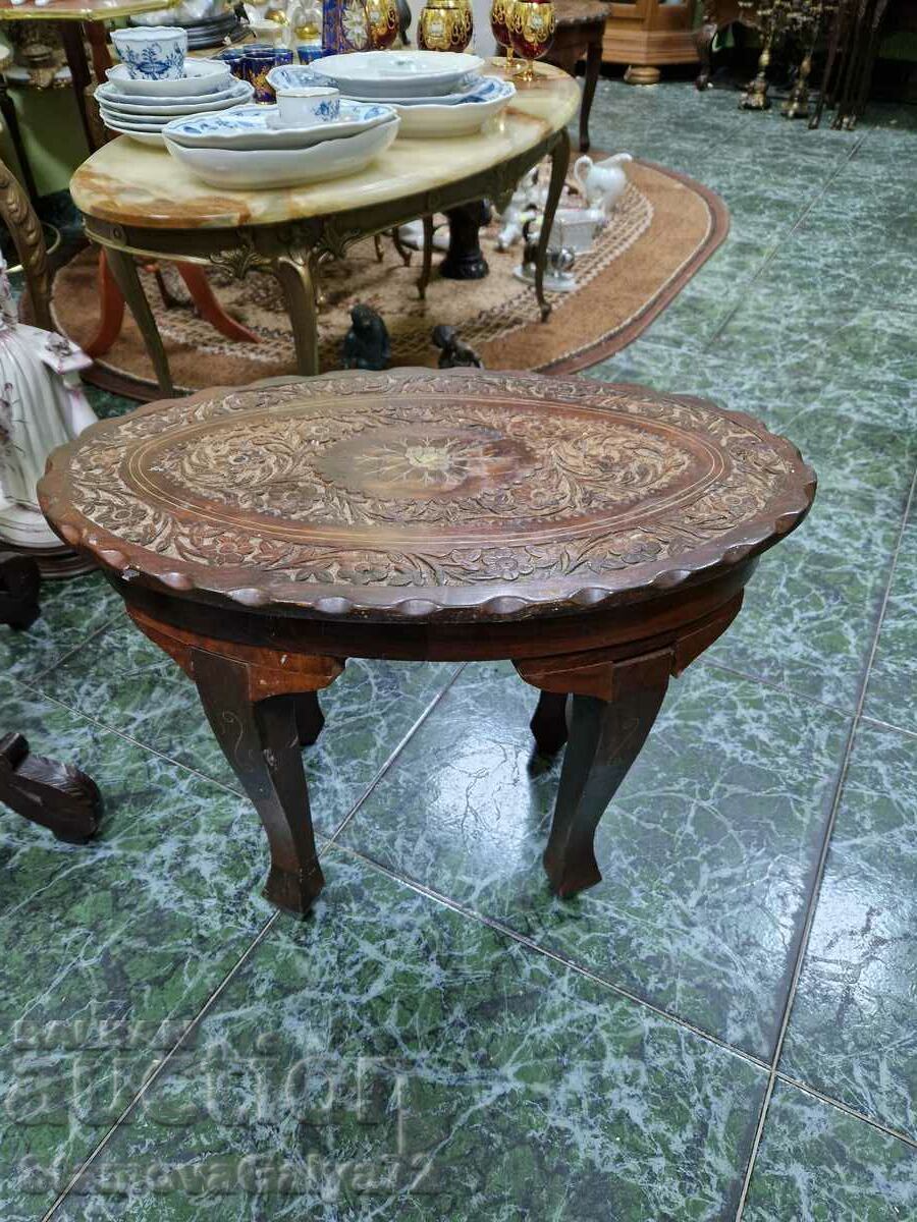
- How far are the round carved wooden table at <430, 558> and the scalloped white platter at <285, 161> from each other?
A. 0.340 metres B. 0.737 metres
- B.
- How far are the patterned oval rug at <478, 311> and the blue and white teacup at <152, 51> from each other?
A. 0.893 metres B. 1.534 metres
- A.
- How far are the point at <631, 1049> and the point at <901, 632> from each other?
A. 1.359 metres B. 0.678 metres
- B.
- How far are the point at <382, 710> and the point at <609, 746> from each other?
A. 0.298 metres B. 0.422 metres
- B.
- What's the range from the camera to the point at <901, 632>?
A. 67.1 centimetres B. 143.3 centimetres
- B.
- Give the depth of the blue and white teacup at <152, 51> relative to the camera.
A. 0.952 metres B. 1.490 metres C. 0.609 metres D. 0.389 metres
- B.
